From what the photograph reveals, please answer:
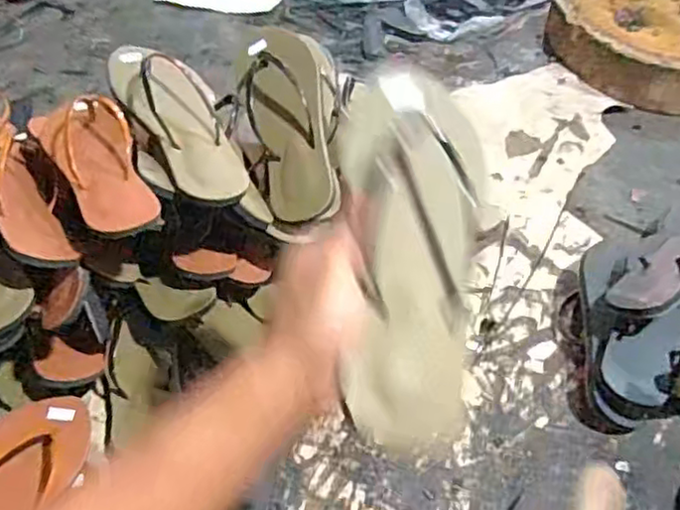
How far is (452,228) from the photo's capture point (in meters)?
0.41

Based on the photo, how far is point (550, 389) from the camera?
741 millimetres

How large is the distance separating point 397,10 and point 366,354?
108.5 centimetres

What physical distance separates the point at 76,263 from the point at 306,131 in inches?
11.10

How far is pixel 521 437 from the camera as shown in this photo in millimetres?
702

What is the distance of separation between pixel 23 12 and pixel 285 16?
52.2 centimetres

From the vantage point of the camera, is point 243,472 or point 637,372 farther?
point 637,372

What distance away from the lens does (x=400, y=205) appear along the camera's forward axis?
0.41 metres

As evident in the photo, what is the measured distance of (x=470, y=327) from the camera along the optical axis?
2.579ft

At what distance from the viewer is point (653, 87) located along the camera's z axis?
3.538ft

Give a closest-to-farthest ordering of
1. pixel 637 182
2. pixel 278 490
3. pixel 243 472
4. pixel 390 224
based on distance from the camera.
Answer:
1. pixel 243 472
2. pixel 390 224
3. pixel 278 490
4. pixel 637 182

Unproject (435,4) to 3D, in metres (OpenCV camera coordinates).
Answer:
(0.189, -0.498, 1.340)

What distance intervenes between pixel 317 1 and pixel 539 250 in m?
0.75

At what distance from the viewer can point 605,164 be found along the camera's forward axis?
1.00 metres

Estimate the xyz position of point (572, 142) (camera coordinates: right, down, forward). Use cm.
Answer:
(35.1, -17.0, 102.4)

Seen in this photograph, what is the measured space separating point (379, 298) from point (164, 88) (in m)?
0.42

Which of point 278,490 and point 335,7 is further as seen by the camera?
point 335,7

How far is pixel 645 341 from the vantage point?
2.333ft

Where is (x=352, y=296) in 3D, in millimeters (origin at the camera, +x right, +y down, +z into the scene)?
(7, 24, 386)

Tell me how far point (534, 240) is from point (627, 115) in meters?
0.35

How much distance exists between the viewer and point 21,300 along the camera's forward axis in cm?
63.8

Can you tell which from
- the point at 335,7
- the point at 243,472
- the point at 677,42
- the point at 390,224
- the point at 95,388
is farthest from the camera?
the point at 335,7

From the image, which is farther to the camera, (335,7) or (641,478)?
(335,7)
